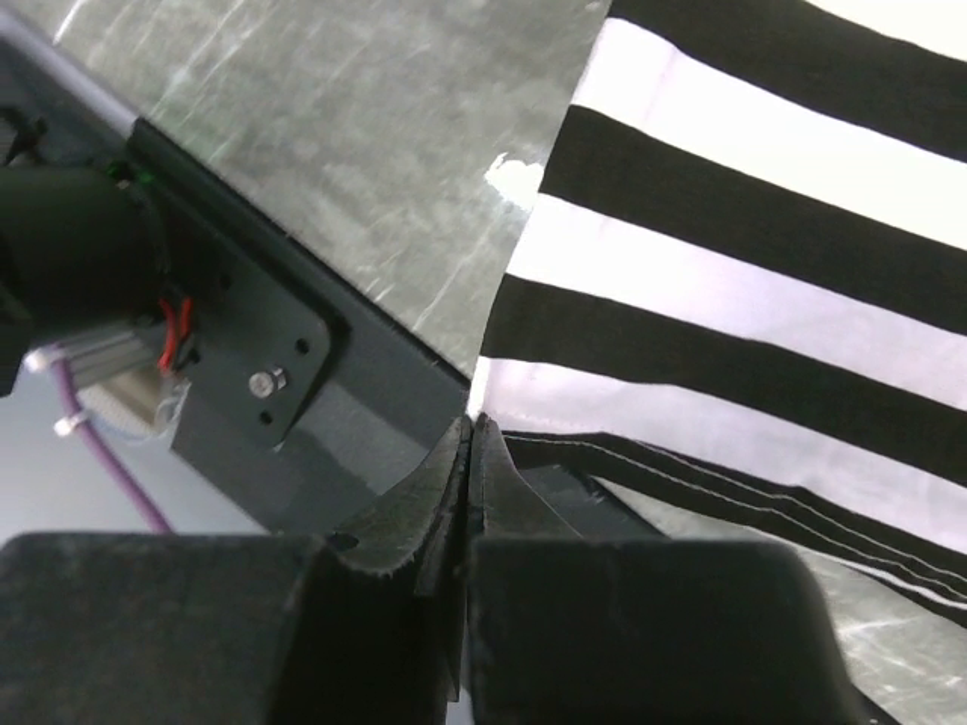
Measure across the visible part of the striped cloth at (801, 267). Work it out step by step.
Real span ≈ 14.3 cm
Opposite edges: (712, 515), (888, 27)
Span in the image = √((888 − 712)² + (515 − 27)²) = 519 px
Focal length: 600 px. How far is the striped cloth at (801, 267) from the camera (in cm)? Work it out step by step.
Depth = focal length × real span ÷ span in the image = 600 × 14.3 ÷ 519 = 16.5 cm
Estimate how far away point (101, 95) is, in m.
0.233
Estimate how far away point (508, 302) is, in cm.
19.4
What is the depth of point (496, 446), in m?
0.122
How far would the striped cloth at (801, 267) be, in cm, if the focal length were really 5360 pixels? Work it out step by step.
Depth = focal length × real span ÷ span in the image = 5360 × 14.3 ÷ 519 = 147.7 cm
